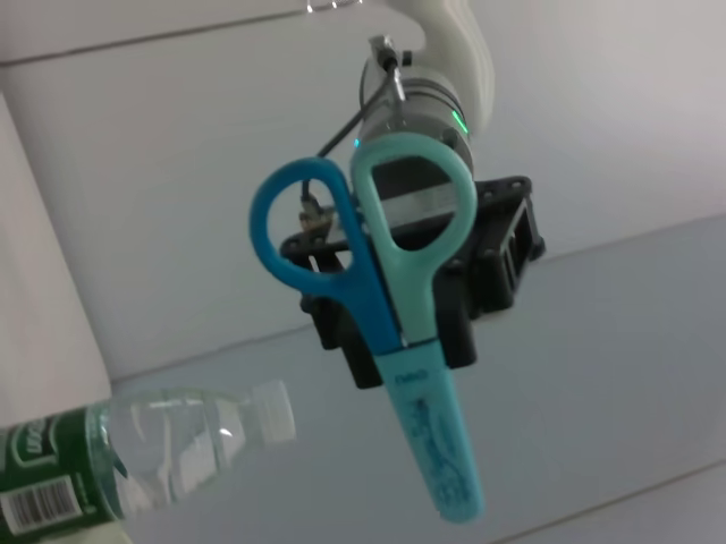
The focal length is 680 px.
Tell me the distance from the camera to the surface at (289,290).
0.881 meters
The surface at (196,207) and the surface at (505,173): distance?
0.395 meters
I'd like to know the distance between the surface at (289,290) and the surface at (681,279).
0.504 meters
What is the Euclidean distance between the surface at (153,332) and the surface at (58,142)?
0.250 meters
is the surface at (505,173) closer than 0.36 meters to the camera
no
